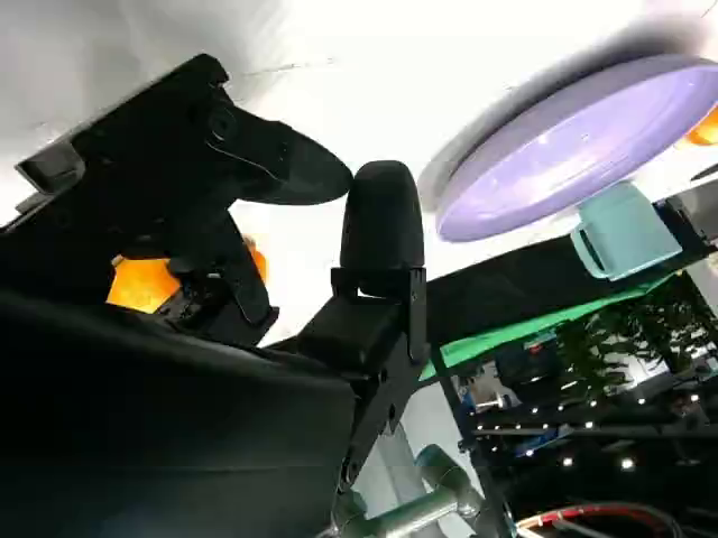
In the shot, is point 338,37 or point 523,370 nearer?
point 338,37

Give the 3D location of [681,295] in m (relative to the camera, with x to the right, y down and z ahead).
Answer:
(2.734, 0.189, 3.695)

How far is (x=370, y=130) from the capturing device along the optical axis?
0.685 feet

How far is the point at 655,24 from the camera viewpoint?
0.692ft

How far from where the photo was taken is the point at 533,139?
0.22 meters

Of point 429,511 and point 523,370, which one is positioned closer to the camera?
point 429,511

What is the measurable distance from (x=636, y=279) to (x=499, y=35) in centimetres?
98.0

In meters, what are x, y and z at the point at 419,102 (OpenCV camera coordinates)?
(0.027, -0.079, 0.202)

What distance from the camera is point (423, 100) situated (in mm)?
201

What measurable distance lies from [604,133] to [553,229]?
277 mm

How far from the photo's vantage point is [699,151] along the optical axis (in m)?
0.49

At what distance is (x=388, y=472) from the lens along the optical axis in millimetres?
1551

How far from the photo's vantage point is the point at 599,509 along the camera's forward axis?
434.5cm

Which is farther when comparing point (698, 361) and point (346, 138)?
point (698, 361)

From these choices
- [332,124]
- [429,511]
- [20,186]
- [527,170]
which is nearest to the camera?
[20,186]

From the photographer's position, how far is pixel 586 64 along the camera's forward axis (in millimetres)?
222

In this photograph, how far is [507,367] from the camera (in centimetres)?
359.6

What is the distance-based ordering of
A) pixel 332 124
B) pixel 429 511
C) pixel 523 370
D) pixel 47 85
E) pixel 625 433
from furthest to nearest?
pixel 625 433 → pixel 523 370 → pixel 429 511 → pixel 332 124 → pixel 47 85

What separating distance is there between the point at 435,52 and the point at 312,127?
5.9 cm

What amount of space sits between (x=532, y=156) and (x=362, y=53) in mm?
204

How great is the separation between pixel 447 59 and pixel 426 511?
1.31m

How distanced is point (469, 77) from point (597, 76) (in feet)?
0.22

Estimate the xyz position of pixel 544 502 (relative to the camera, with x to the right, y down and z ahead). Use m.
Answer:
(2.127, 2.646, 5.005)
